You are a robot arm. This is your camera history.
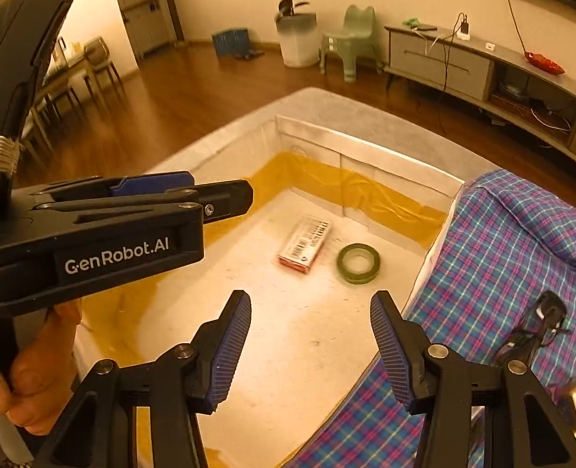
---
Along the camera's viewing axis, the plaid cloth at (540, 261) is 250mm out.
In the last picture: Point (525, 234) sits 276mm from the camera.
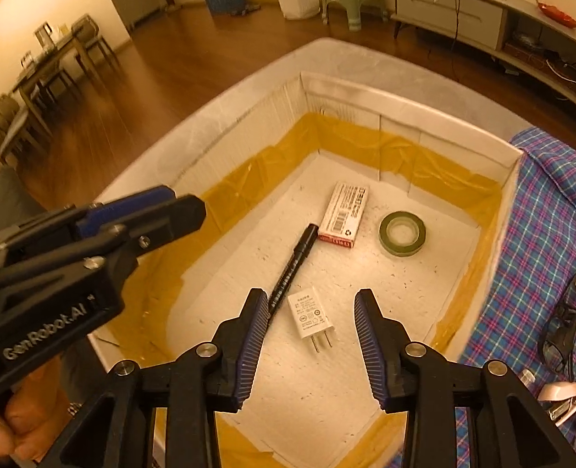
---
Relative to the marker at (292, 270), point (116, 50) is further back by 2542mm.
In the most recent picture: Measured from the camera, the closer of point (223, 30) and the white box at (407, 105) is the white box at (407, 105).
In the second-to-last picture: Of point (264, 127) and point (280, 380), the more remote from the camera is point (264, 127).
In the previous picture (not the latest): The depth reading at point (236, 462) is 192mm.
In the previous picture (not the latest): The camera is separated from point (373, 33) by 1522mm.
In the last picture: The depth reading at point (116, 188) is 434mm.
